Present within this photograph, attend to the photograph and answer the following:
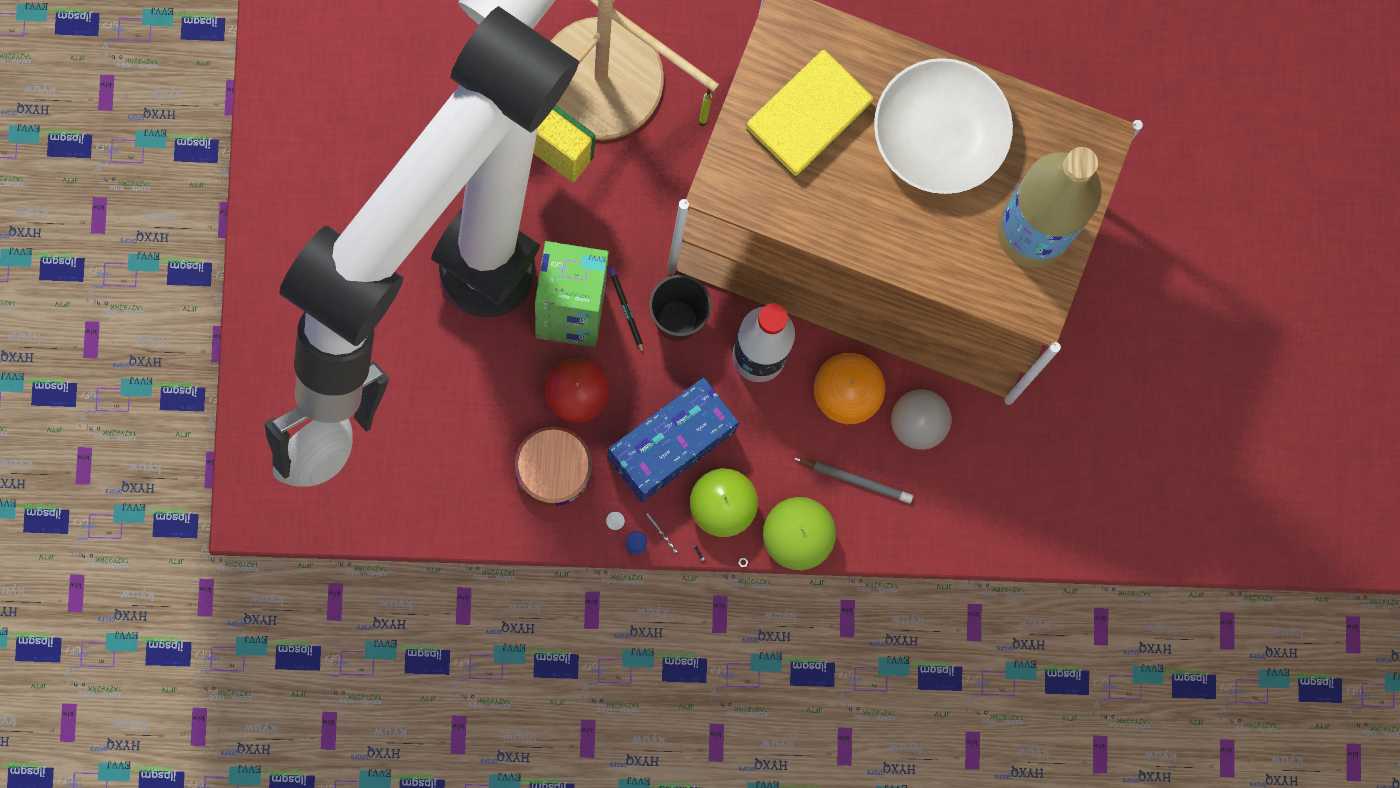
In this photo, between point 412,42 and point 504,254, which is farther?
point 412,42

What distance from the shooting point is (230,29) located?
4.402 m

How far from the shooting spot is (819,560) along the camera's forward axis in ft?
11.523

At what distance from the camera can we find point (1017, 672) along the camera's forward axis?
4308mm

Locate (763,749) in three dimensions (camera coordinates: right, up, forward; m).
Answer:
(0.085, -0.473, 4.275)

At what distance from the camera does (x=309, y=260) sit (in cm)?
304.8

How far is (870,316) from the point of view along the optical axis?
3.603 metres

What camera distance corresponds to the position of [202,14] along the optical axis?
173.36 inches

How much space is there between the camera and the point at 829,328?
3599 mm

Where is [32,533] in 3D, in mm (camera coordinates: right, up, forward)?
(-889, -186, 4277)

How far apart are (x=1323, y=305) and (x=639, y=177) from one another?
788 mm

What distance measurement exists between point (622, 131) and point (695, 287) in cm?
21.5

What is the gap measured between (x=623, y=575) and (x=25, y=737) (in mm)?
817

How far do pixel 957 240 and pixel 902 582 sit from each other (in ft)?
3.652

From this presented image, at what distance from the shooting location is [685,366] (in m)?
3.593

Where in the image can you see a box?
(570, 293)

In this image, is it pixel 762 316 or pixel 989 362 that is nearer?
pixel 762 316

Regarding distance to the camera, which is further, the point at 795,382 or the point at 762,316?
the point at 795,382

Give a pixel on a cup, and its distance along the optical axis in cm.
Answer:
(679, 307), 360.0 cm
